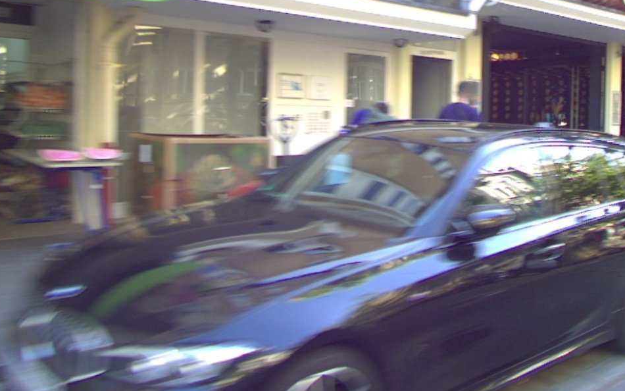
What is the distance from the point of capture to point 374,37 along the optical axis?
9.37 m

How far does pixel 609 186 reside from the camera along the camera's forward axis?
4.21m

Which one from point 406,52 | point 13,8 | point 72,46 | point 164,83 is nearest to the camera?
point 72,46

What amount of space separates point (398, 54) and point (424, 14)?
5.30ft

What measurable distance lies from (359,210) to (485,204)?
1.01m

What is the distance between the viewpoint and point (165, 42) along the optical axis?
896cm

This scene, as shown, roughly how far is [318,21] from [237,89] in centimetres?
239

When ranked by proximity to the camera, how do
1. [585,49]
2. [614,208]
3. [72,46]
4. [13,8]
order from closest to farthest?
1. [614,208]
2. [72,46]
3. [13,8]
4. [585,49]

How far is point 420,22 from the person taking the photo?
26.7ft

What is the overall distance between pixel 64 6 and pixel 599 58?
11.1 m

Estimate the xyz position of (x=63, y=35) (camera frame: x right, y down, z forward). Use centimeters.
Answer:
(-289, -180, 755)

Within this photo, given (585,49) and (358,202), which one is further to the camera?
(585,49)

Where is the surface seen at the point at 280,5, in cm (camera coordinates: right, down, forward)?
(-34, -195, 683)

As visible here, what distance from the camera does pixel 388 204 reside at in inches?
189

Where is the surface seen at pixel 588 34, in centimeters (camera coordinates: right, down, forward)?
(568, -317, 1304)

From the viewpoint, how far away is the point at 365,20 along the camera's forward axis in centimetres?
760

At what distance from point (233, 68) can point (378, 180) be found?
544 centimetres

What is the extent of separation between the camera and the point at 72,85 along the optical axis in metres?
7.24

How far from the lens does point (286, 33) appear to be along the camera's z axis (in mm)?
8412

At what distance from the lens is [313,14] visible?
722 cm

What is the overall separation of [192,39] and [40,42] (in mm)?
2022

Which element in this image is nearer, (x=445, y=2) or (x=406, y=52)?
(x=445, y=2)

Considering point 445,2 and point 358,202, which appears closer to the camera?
point 358,202
